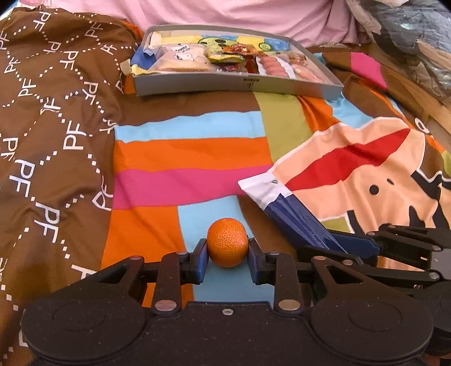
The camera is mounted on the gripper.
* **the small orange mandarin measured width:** 0.028 metres
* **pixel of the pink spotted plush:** not in view
